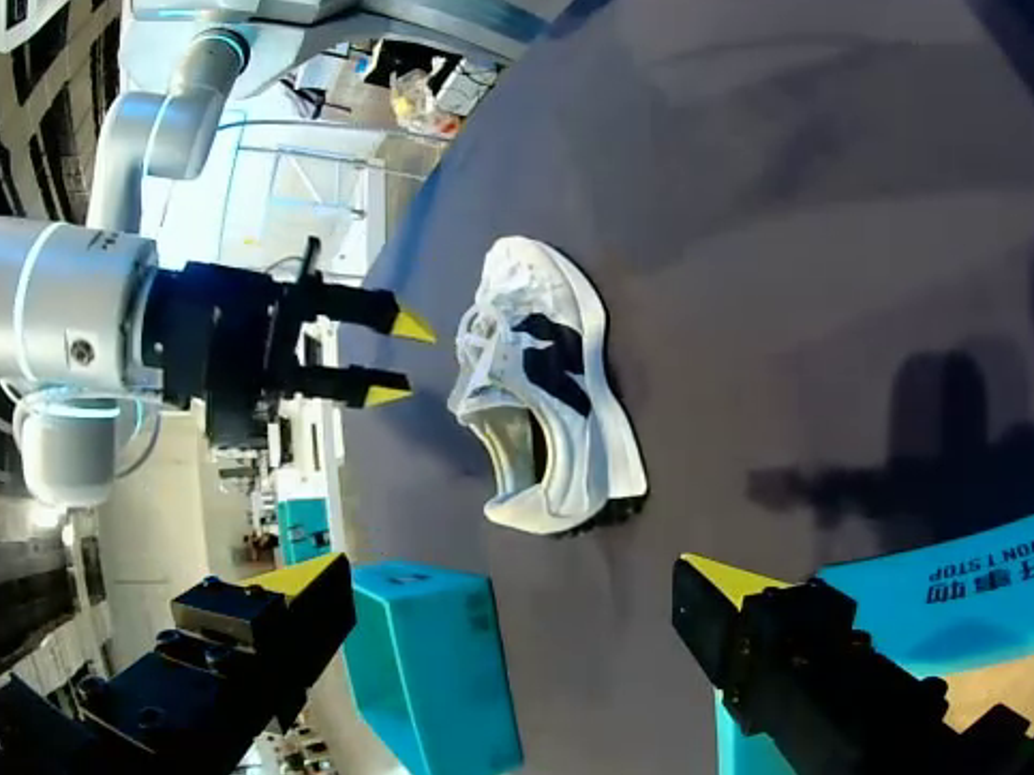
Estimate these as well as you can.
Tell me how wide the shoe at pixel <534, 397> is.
13.2 cm.
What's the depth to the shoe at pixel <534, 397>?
33.2 cm.
